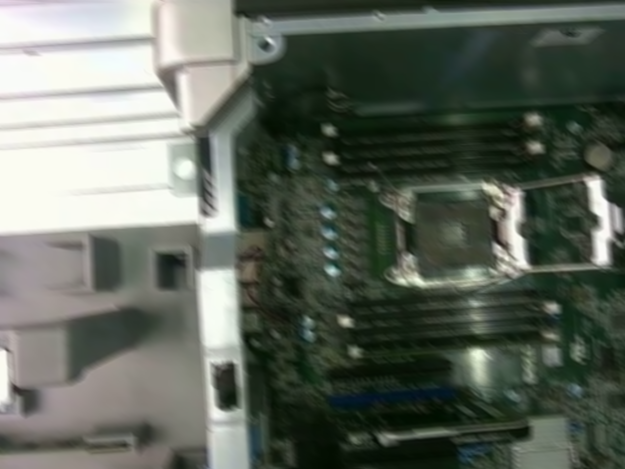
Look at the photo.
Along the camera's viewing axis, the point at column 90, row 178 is 368 millimeters out.
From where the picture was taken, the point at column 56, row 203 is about 365 millimeters away.
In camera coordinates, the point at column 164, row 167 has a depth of 373 millimeters.
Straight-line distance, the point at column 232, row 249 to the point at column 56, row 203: 225 millimeters.
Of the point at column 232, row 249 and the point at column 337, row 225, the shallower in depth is the point at column 232, row 249.
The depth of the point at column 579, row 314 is 370 millimeters.
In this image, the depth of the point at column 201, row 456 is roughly 348 millimeters.
